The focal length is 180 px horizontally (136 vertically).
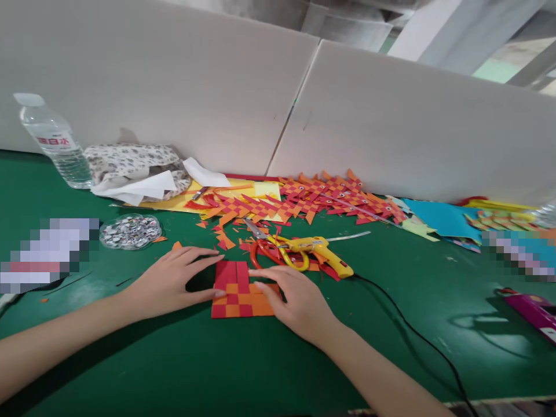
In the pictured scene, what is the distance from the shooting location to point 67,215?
288mm

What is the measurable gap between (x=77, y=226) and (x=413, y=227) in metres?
0.819

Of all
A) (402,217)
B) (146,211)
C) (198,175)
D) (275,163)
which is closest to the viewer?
(146,211)

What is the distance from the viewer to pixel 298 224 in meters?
0.459

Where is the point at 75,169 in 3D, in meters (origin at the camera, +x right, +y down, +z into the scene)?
(-0.443, -0.116, 0.324)

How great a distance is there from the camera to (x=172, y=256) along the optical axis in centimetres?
25.2

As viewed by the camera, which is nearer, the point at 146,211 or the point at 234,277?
the point at 234,277

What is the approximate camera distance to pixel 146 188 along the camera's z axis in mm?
345

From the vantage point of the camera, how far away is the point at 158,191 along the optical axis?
35.6cm

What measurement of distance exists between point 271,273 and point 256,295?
3.09 inches

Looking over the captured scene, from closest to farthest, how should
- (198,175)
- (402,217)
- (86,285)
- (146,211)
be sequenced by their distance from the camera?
(86,285) < (146,211) < (198,175) < (402,217)

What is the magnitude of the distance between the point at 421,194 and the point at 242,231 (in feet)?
2.435

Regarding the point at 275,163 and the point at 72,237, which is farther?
the point at 275,163

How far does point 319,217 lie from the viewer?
20.14 inches

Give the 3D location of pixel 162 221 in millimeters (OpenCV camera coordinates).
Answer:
(-244, 35, 347)

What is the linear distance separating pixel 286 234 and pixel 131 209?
0.350m

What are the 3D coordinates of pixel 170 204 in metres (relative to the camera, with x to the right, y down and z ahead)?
(-0.256, -0.014, 0.392)

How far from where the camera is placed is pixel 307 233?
442 millimetres

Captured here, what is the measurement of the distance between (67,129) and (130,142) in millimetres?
150

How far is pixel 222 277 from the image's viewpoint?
0.282 m

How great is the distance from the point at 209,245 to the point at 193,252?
0.204 feet

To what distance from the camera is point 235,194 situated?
1.566 ft

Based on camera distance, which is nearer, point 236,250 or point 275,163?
point 236,250
